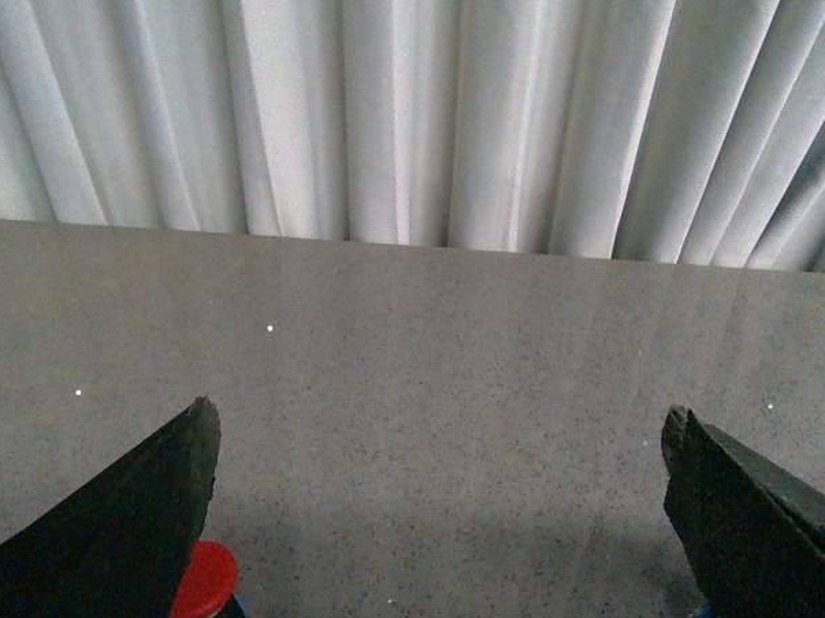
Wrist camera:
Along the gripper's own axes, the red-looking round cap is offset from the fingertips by 91 millimetres to the left, 165 millimetres down and 72 millimetres forward.
